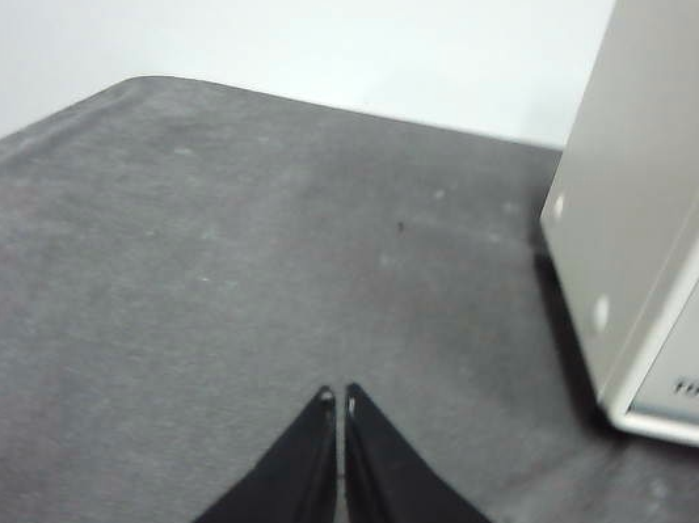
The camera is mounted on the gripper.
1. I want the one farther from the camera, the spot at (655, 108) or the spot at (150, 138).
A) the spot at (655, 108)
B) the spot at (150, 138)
B) the spot at (150, 138)
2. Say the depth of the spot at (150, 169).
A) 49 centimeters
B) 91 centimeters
A) 49 centimeters
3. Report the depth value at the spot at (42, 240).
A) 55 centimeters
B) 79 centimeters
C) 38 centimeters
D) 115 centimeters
C) 38 centimeters
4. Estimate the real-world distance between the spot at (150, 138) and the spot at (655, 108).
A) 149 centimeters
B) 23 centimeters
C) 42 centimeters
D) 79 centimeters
C) 42 centimeters
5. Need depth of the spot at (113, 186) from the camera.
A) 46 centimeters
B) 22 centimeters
A) 46 centimeters
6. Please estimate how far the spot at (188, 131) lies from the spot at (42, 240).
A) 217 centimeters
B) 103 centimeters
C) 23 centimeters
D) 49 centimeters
C) 23 centimeters
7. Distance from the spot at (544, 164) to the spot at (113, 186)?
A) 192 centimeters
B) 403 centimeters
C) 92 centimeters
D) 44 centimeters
D) 44 centimeters
